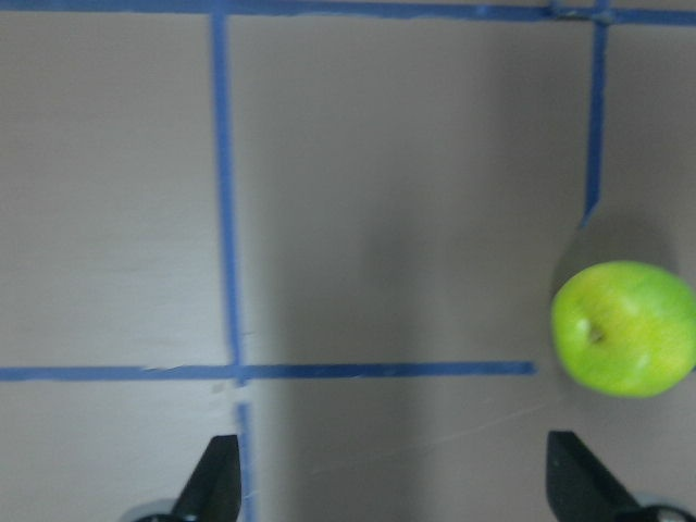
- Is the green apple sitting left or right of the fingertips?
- right
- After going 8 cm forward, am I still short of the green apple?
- yep
